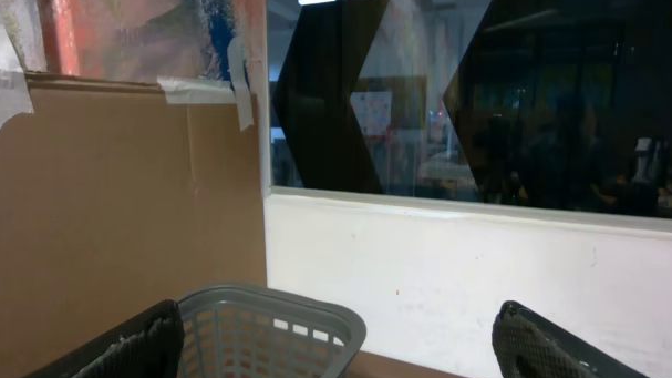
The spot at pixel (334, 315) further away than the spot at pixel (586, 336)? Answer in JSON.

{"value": false}

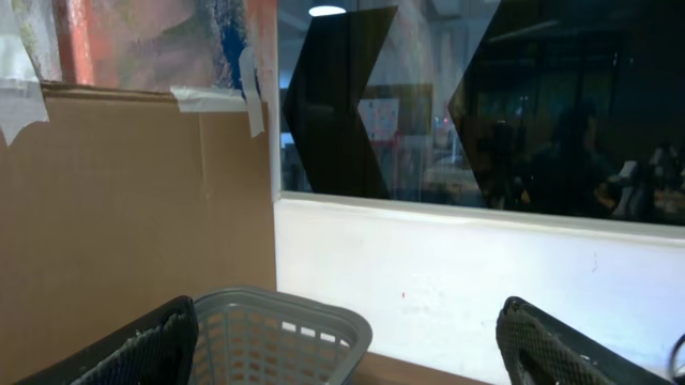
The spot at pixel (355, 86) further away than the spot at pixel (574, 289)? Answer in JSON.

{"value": true}

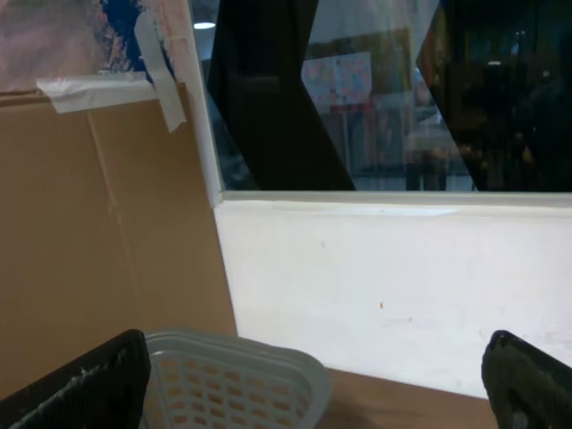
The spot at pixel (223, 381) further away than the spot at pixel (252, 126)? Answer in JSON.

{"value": false}

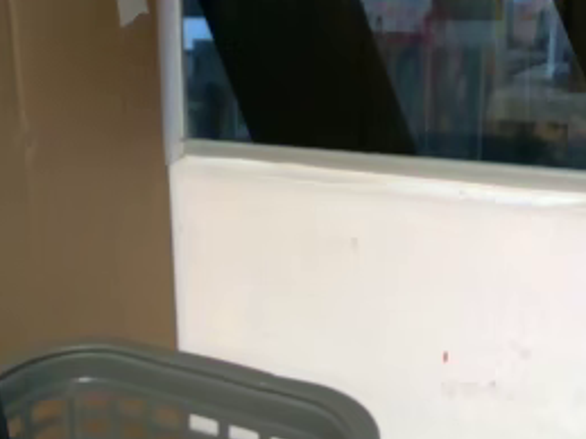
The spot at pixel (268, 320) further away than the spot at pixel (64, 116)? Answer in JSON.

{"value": true}

